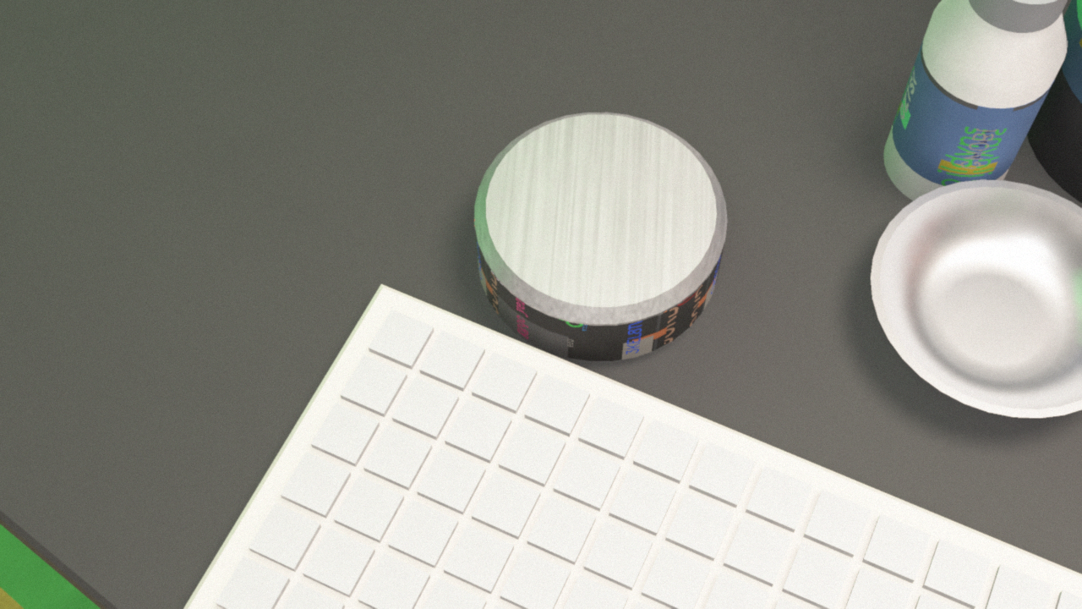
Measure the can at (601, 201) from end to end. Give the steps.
Actual size ≈ 8.7 cm
Endpoints: (601, 112), (601, 361)
Apparent size = 361 - 112 = 249 px
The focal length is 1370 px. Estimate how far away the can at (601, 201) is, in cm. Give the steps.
Depth = focal length * actual size / apparent size = 1370 * 8.7 / 249 = 47.9 cm
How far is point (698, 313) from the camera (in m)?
0.469
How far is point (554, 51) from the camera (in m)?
0.536
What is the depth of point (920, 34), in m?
0.540
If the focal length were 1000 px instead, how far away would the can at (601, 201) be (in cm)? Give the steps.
Depth = focal length * actual size / apparent size = 1000 * 8.7 / 249 = 34.9 cm
